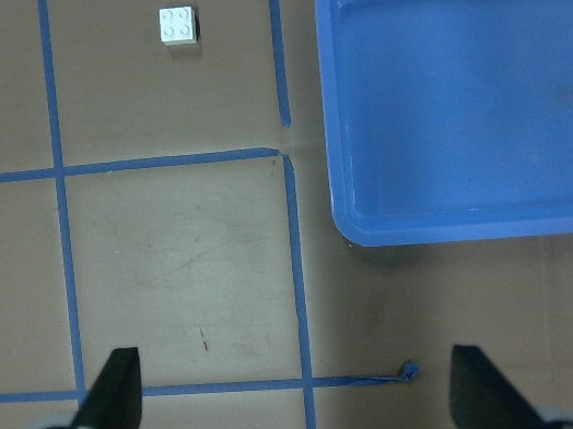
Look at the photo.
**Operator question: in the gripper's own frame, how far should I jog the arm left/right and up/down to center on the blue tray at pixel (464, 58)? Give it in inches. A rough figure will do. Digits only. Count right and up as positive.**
7, 5

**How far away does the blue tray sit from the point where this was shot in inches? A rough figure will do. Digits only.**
19

